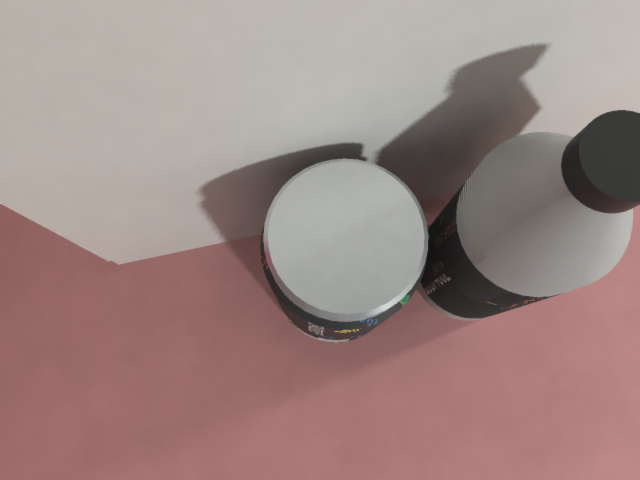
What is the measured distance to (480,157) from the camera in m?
0.314

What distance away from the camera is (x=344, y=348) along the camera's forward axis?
0.355 meters

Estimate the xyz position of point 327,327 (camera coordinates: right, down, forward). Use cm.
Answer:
(0.3, 3.7, 24.5)

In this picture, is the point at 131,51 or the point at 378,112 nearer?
the point at 131,51

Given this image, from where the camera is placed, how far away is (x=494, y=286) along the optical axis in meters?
0.249

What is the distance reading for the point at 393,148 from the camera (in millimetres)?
270

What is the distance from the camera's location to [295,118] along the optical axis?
0.706 ft

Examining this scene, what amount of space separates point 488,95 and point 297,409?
21.3cm

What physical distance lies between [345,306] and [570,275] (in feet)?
0.285

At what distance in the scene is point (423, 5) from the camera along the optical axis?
0.162 m

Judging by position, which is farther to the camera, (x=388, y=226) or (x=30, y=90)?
(x=388, y=226)

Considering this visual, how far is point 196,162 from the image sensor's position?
0.770 feet

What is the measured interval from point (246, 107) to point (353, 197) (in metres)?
0.062

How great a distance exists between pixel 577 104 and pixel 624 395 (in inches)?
7.48

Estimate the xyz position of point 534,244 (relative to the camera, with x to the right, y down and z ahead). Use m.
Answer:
(0.079, 0.002, 0.212)

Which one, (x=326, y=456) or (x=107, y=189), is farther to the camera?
(x=326, y=456)

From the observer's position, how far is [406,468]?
340mm
